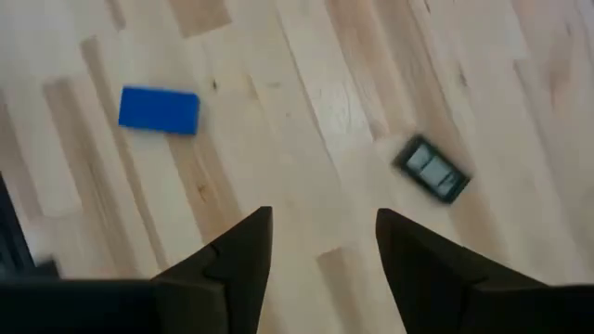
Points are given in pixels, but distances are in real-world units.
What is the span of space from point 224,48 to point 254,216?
0.732 ft

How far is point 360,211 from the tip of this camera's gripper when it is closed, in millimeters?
177

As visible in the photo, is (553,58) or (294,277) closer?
(294,277)

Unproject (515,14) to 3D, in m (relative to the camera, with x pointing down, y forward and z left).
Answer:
(-0.152, 0.293, -0.215)

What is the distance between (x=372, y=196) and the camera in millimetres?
279

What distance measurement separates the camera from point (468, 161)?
0.286m

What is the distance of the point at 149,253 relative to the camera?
0.869 feet

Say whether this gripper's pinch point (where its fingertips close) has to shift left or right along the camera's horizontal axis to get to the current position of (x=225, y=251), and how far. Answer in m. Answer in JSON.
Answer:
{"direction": "left", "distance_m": 0.027}

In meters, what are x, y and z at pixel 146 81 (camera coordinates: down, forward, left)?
(-0.079, 0.269, 0.136)

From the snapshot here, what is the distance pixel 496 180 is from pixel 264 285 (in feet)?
0.927

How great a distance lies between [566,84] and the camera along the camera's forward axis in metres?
0.294

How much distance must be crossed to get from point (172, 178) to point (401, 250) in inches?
9.10

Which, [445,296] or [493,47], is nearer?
[445,296]

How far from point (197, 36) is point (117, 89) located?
8.6cm

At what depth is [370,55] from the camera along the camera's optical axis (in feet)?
0.927

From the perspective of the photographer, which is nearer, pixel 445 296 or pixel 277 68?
pixel 445 296

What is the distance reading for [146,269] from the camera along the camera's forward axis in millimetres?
264

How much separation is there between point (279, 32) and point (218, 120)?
0.100 metres

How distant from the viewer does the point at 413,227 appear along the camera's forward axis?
8.7cm

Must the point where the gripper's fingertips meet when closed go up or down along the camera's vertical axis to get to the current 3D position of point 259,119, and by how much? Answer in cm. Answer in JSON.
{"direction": "up", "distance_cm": 6.4}

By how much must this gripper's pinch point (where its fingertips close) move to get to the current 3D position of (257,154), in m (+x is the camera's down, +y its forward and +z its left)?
(-0.031, 0.164, 0.047)

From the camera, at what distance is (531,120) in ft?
0.956

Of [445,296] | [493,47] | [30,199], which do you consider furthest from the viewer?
[493,47]

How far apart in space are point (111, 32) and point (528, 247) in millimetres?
439

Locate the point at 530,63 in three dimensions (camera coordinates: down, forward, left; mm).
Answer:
(-103, 293, -230)

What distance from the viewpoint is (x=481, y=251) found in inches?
11.23

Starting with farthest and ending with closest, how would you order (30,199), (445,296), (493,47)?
(493,47)
(30,199)
(445,296)
